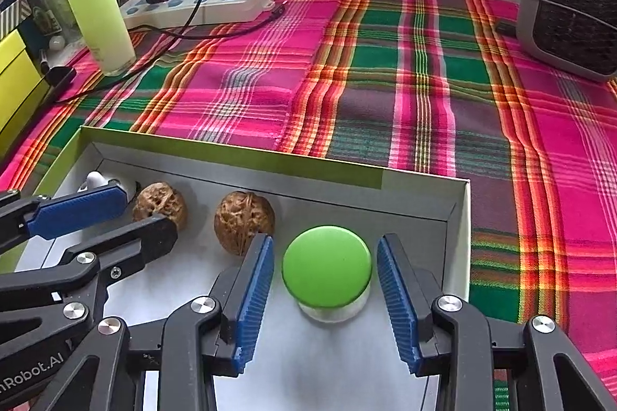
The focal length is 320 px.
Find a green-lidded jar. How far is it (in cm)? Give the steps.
Position in the image: (328, 275)
Edge pixels: (281, 267), (370, 280)
Span in the image = √((370 − 281)² + (280 − 267)²) = 90 px
Physical span ≈ 3.3 cm
Depth = focal length × physical span / span in the image = 320 × 3.3 / 90 = 11.7 cm
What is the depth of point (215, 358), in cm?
6.3
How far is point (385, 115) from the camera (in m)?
0.201
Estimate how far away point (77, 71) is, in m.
0.320
